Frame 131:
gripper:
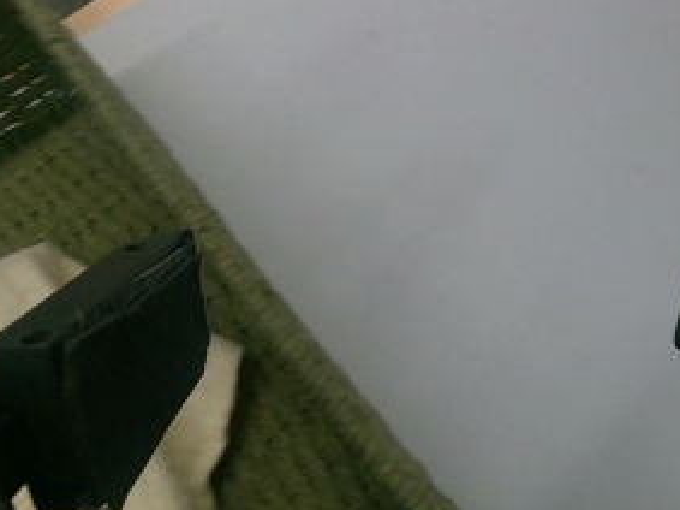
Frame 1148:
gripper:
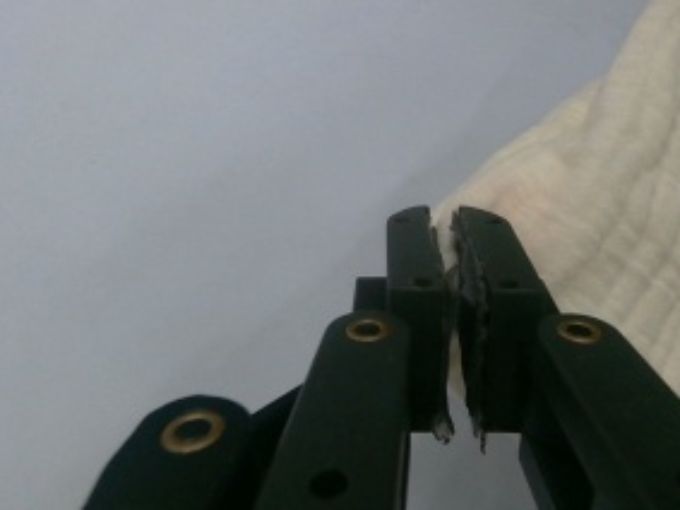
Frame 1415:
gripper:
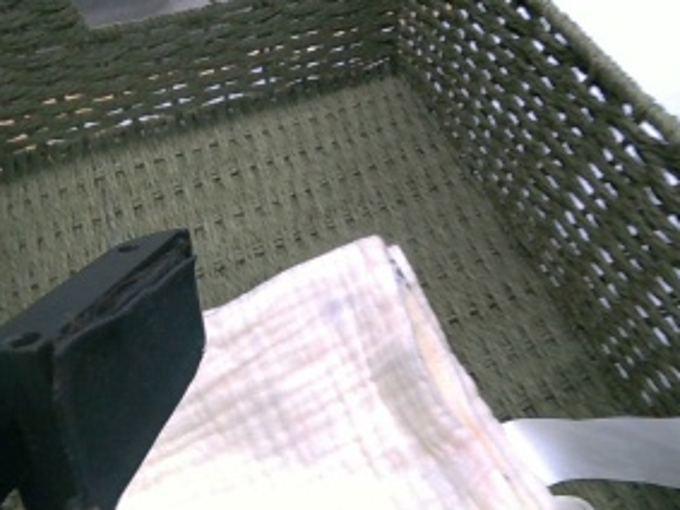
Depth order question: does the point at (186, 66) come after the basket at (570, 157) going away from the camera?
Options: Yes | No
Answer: Yes
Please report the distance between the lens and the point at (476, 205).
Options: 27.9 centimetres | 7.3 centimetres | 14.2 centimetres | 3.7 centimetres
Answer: 27.9 centimetres
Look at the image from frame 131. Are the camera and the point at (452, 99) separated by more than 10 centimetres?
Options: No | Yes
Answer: Yes
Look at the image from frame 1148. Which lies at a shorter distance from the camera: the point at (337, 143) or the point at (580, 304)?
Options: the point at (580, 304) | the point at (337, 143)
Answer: the point at (580, 304)
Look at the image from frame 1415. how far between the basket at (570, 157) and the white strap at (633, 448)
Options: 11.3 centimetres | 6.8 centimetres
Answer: 11.3 centimetres
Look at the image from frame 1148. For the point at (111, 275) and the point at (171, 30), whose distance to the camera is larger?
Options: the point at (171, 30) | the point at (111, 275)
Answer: the point at (171, 30)
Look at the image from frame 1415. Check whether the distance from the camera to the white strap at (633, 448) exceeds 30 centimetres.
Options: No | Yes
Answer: No
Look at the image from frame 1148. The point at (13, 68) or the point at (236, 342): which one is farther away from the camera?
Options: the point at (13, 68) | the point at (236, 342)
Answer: the point at (13, 68)
